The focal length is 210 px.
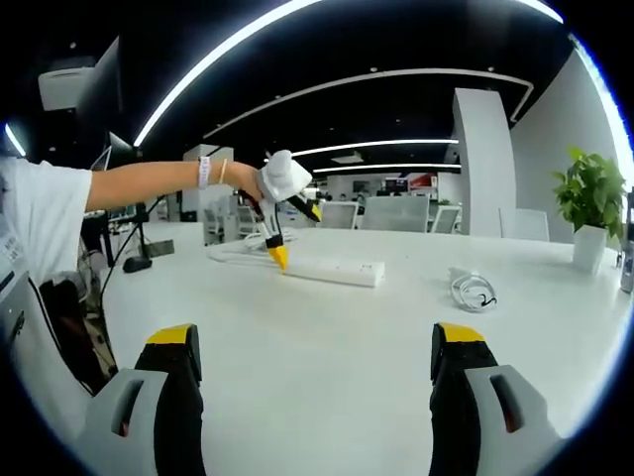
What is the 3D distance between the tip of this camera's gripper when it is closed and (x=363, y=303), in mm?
190

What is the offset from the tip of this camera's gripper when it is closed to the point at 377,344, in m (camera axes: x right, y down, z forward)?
(0.056, 0.059, 0.070)

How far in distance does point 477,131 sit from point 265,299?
3.092 m

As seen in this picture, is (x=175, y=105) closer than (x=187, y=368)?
No

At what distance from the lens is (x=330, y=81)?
7.808ft

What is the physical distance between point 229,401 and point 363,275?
0.968ft

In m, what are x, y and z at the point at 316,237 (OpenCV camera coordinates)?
(0.004, -0.002, 0.957)

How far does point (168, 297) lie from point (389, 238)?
0.859 m

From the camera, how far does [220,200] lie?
4.008 m

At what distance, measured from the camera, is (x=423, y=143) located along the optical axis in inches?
153.71

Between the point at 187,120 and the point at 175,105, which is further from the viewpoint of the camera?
the point at 187,120

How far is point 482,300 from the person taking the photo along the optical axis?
24.4 cm

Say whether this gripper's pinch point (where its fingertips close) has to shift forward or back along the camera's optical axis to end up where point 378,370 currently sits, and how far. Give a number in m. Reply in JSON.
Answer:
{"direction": "forward", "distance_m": 0.030}

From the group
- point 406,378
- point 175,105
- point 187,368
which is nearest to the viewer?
point 187,368

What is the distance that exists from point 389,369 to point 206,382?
0.166 metres

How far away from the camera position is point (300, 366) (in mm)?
170

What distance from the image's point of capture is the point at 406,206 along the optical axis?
46.63 inches

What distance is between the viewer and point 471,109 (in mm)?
1836

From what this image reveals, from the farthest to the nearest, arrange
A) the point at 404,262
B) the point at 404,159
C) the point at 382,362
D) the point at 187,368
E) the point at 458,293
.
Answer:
1. the point at 404,159
2. the point at 404,262
3. the point at 458,293
4. the point at 382,362
5. the point at 187,368

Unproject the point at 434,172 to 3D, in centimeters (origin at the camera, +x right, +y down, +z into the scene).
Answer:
(281.6, -156.4, 423.7)

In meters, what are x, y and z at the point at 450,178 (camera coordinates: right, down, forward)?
(3.188, -1.421, 4.092)

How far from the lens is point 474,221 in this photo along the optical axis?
6.903ft

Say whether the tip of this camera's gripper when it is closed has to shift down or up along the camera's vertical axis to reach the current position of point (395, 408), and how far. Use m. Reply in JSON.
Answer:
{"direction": "down", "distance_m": 0.073}

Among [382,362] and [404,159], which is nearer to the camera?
[382,362]

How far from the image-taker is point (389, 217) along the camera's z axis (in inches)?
49.84

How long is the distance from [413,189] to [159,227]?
15.912 ft

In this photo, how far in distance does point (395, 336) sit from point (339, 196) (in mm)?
4898
